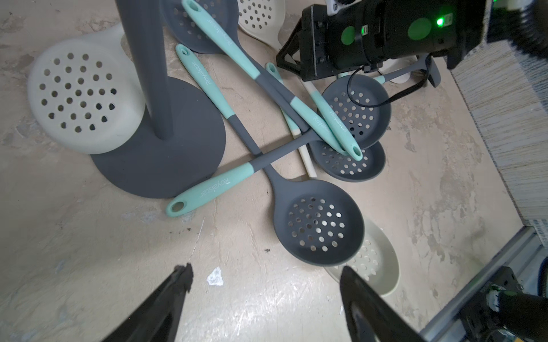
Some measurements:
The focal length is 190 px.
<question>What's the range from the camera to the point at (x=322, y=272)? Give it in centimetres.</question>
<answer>I'd estimate 24.8 cm.</answer>
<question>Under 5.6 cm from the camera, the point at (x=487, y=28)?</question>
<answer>no</answer>
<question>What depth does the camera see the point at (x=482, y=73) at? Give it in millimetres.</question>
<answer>It's roughly 522 mm from the lens.</answer>
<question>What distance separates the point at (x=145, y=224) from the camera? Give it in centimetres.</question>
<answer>Depth: 19.0 cm.</answer>
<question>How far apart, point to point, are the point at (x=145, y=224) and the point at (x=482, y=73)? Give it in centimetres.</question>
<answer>Somewhere around 83.6 cm.</answer>
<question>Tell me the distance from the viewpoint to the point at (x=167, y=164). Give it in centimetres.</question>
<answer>Roughly 20.6 cm from the viewpoint.</answer>
